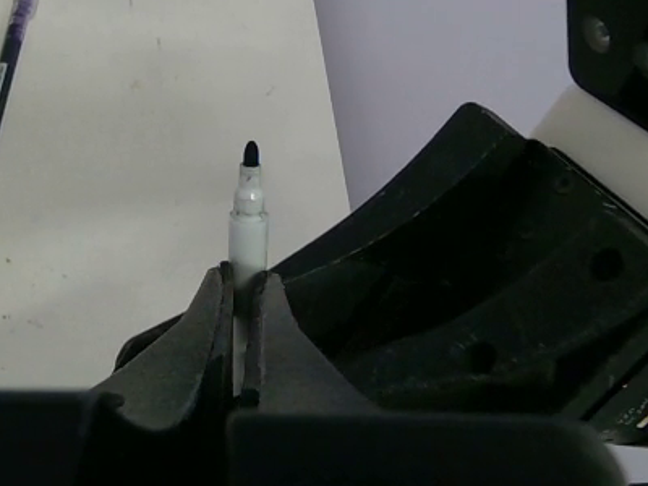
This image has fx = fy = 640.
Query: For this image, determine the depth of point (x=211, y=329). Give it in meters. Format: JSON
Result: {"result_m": 0.104}
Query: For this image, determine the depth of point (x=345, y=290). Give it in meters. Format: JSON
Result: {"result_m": 0.173}
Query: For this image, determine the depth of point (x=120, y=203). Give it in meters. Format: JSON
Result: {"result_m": 0.431}
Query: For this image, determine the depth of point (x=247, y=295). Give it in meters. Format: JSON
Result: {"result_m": 0.124}
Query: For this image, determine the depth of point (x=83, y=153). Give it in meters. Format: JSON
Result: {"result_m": 0.405}
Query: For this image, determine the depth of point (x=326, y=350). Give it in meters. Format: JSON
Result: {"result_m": 0.185}
